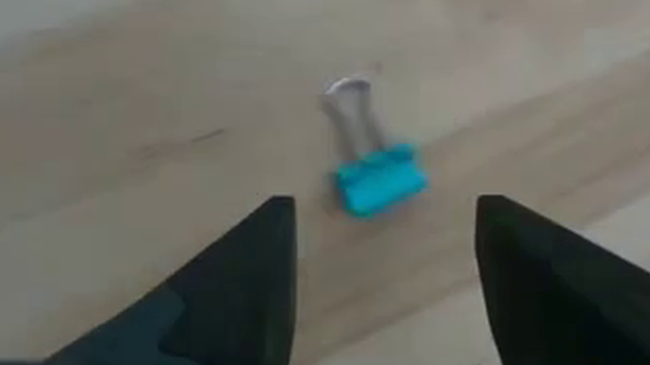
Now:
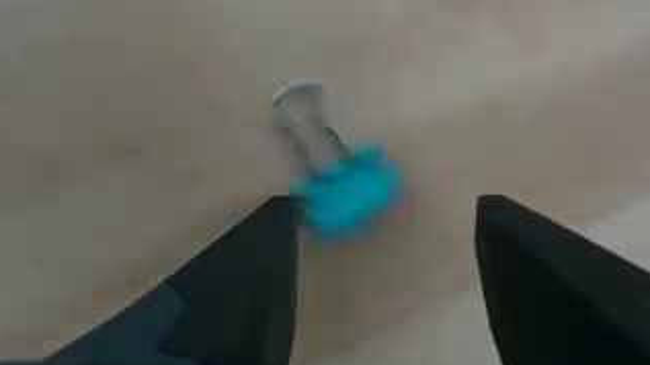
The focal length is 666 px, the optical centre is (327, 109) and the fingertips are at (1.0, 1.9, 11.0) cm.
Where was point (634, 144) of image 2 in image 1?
[644, 143]
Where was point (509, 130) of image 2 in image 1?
[531, 127]
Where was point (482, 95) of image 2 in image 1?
[509, 94]
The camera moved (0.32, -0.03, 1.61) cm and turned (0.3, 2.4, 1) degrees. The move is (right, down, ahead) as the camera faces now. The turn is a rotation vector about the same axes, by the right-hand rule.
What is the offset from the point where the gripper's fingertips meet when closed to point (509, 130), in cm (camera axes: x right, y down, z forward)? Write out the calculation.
Match in image 1: (531, 127)
Lens distortion: small
With the camera's turn undone = (531, 127) rotated by (-0.3, -2.4, -1) degrees = (501, 127)
Disparity in x = 501 - 509 = -8 px, too small to triangulate
Depth by eye: about 12.0 cm
Right of the camera = (x - centre x) * depth / focal length = (509 - 327) * 12.0 / 666 = 3.3 cm
Down from the camera = (y - centre y) * depth / focal length = (130 - 109) * 12.0 / 666 = 0.4 cm
Offset = (right, down, depth) - fingertips = (3.3, 0.4, 12.0) - (1.0, 1.9, 11.0) = (2.3, -1.5, 1.0) cm
Between the fingers? no
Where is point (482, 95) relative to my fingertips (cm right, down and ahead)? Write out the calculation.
Match in image 1: (509, 94)
Lens distortion: small
With the camera's turn undone = (509, 94) rotated by (-0.3, -2.4, -1) degrees = (479, 95)
Disparity in x = 479 - 482 = -3 px, too small to triangulate
Depth by eye: about 11.6 cm
Right of the camera = (x - centre x) * depth / focal length = (482 - 327) * 11.6 / 666 = 2.7 cm
Down from the camera = (y - centre y) * depth / focal length = (95 - 109) * 11.6 / 666 = -0.2 cm
Offset = (right, down, depth) - fingertips = (2.7, -0.2, 11.6) - (1.0, 1.9, 11.0) = (1.7, -2.1, 0.6) cm
Between the fingers? maybe
